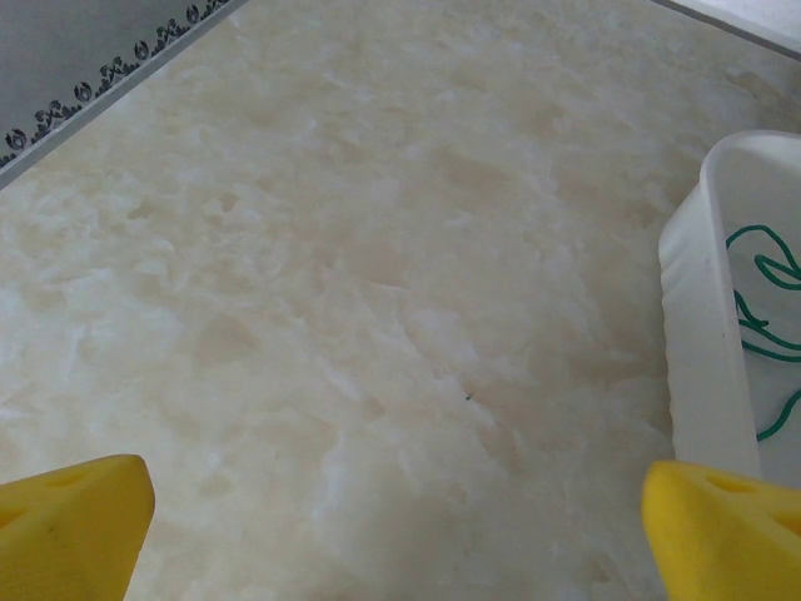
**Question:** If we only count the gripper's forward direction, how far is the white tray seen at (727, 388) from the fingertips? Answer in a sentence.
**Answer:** In the gripper's forward direction, the gap from the tips to the white tray seen at (727, 388) measures 9.0 cm.

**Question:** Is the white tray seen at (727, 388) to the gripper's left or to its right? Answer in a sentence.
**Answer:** Relative to the gripper, the white tray seen at (727, 388) is on the right.

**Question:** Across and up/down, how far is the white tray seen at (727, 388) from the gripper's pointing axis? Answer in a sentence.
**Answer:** In the gripper's own frame, pointing the fingers straight at the white tray seen at (727, 388) calls for a shift of 13.1 cm to the right and 4.3 cm down.

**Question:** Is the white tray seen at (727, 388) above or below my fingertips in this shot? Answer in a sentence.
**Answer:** The white tray seen at (727, 388) appears above the fingertips in the shot.

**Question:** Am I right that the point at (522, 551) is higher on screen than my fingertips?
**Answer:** No.

